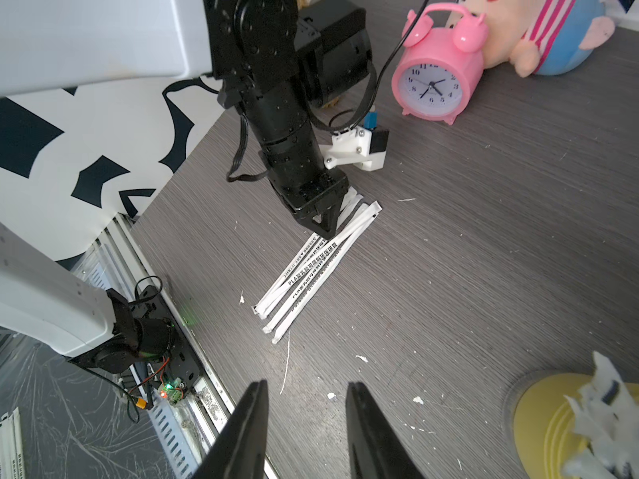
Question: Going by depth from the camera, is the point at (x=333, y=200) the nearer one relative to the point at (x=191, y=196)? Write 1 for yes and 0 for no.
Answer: 1

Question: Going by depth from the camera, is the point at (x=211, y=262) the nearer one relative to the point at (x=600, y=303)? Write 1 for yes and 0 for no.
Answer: 0

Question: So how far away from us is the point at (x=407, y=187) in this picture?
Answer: Around 39.2 centimeters.

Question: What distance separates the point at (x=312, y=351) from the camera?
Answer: Around 37.2 centimeters.

